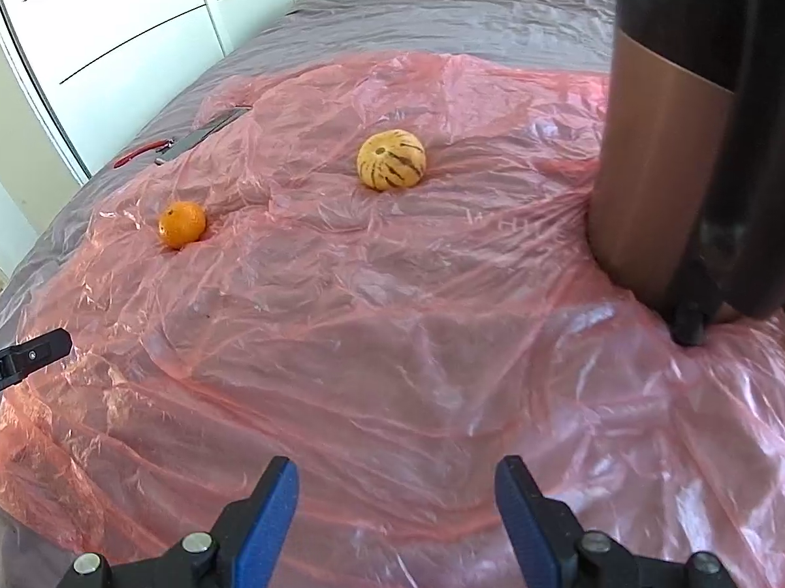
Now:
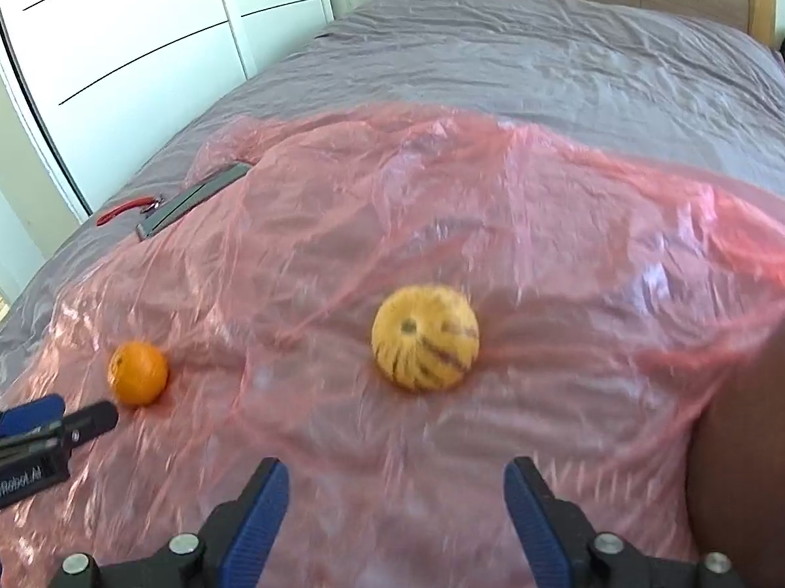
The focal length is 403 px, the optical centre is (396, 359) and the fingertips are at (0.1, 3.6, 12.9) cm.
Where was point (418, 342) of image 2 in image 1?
[386, 155]
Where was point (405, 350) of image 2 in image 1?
[378, 161]
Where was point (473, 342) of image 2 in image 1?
[421, 156]
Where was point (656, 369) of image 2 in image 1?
[550, 171]
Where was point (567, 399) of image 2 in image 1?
[486, 183]
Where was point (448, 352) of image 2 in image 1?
[405, 157]
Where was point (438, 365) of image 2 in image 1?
[400, 166]
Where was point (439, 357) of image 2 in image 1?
[400, 161]
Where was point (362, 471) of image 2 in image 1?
[354, 231]
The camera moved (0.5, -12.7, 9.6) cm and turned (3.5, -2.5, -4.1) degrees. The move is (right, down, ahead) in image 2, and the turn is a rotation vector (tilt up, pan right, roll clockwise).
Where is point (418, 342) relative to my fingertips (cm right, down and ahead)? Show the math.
Same point in image 1: (386, 155)
Lens distortion: too large to triangulate
Depth ≈ 18.8 cm
Right of the camera = (x - centre x) × depth / focal length = (418 - 396) × 18.8 / 403 = 1.0 cm
Down from the camera = (y - centre y) × depth / focal length = (342 - 359) × 18.8 / 403 = -0.8 cm
From the fingertips = (right, down, depth) - fingertips = (1.0, -0.8, 18.8) - (0.1, 3.6, 12.9) = (0.9, -4.4, 5.9) cm
Would the fingertips close on that exact spot? no
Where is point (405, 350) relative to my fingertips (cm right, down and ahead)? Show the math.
Same point in image 1: (378, 161)
Lens distortion: too large to triangulate
Depth ≈ 19.0 cm
Right of the camera = (x - centre x) × depth / focal length = (405 - 396) × 19.0 / 403 = 0.4 cm
Down from the camera = (y - centre y) × depth / focal length = (350 - 359) × 19.0 / 403 = -0.4 cm
From the fingertips = (right, down, depth) - fingertips = (0.4, -0.4, 19.0) - (0.1, 3.6, 12.9) = (0.3, -4.0, 6.1) cm
Would the fingertips close on that exact spot? no
